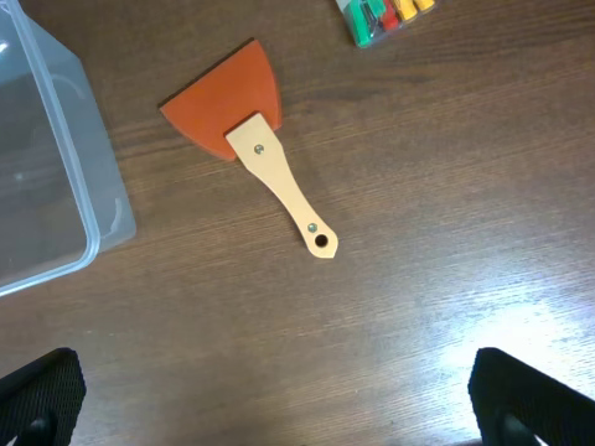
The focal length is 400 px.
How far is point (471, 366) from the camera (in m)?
0.342
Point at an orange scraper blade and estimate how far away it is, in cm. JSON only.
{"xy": [233, 93], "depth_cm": 32.8}
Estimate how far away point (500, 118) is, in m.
0.327
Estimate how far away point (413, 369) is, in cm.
34.5
